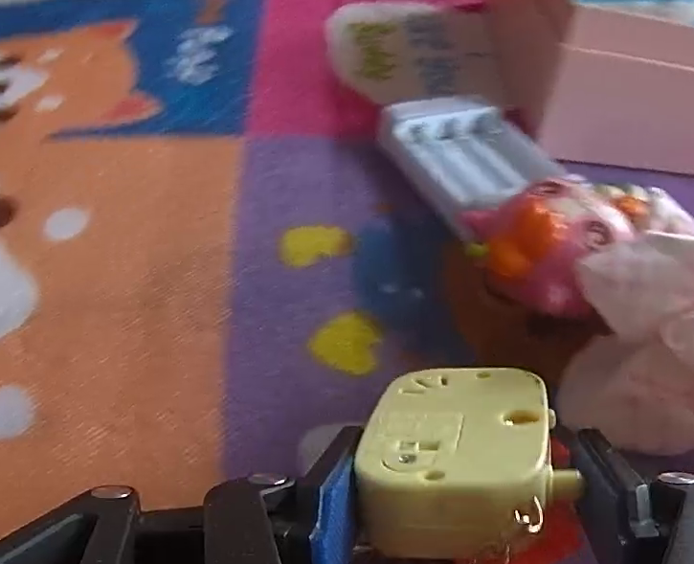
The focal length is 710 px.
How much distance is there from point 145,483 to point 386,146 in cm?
15.8

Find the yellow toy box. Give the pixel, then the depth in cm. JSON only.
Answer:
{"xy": [455, 459], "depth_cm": 11.9}

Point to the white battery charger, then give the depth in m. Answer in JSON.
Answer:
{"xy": [462, 155], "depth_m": 0.260}

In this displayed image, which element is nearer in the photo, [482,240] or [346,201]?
[482,240]

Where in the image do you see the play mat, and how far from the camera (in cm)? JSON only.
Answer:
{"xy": [104, 257], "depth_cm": 21.9}

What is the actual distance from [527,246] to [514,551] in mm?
94

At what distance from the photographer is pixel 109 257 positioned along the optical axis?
0.219m

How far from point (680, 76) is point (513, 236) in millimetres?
123

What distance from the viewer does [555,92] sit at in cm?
25.9

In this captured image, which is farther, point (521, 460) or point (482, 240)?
point (482, 240)

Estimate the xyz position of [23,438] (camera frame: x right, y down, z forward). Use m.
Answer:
(-0.083, 0.039, 0.166)

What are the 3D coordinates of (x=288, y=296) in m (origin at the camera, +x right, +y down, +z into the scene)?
(-0.017, 0.004, 0.211)

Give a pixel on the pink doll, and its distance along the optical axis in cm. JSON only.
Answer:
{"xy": [546, 241], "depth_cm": 18.6}

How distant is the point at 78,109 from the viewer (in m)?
0.290

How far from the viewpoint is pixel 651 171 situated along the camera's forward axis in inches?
11.01

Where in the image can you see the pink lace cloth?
(688, 342)

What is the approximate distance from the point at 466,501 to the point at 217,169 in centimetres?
17.8

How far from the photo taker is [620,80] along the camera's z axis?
0.253 metres

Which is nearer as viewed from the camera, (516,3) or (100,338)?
(100,338)

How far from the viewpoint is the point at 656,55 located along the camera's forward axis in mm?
246

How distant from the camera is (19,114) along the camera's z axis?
0.940 ft

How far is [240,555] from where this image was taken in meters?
0.080
